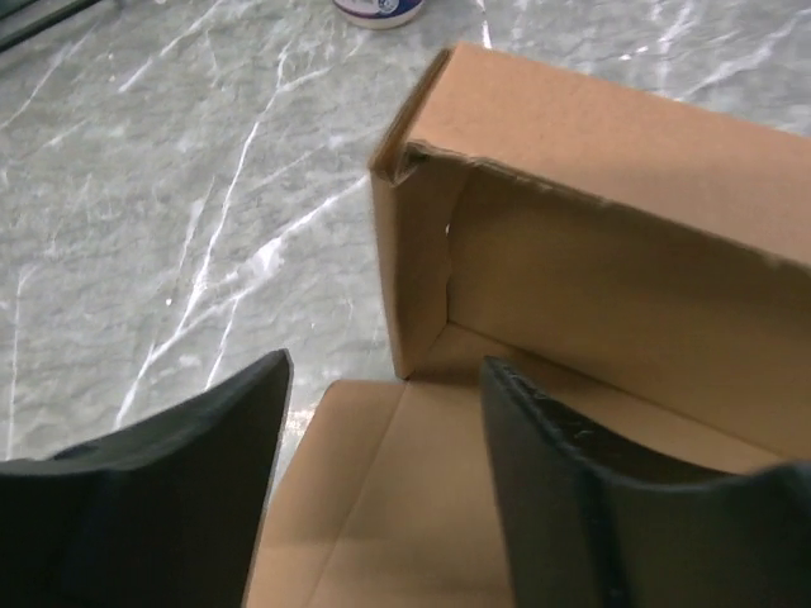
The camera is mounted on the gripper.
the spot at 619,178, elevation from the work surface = 13.5 cm
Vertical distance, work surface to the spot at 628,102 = 13.2 cm
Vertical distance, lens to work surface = 19.7 cm
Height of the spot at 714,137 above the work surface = 13.3 cm
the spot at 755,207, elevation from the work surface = 13.5 cm
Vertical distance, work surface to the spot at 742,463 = 0.0 cm
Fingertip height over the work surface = 5.1 cm
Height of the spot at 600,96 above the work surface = 13.2 cm
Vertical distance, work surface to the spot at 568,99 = 13.2 cm
